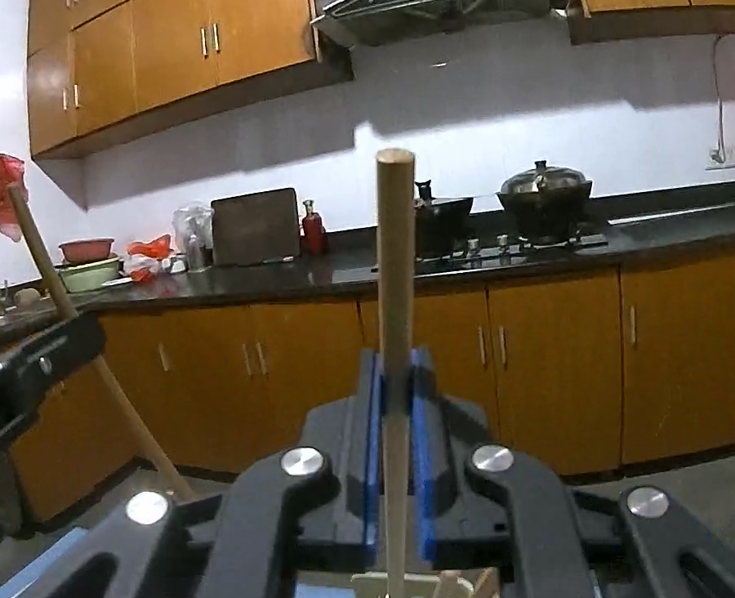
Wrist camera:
**Question:** In terms of distance to the camera, which is greater: pixel (658, 301) or pixel (119, 310)? Return JSON.
**Answer:** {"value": "pixel (119, 310)"}

**Question:** If I'm looking through this camera, how far away is pixel (356, 249)? I need it in m. Roughly is fine. Return JSON.
**Answer:** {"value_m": 2.0}

**Question:** From this vantage point, how far off is pixel (550, 150)? I need it in m. Roughly is fine. Return JSON.
**Answer:** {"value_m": 1.8}

**Question:** distance from camera to pixel (145, 313)? I need it in m. Roughly is fine. Return JSON.
**Answer:** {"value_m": 1.7}

**Question:** Range to pixel (692, 181)? I need it in m. Roughly is fine. Return JSON.
**Answer:** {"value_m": 1.6}

**Question:** distance from camera to pixel (109, 217)? I need it in m. Roughly is fine. Return JSON.
**Answer:** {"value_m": 2.4}

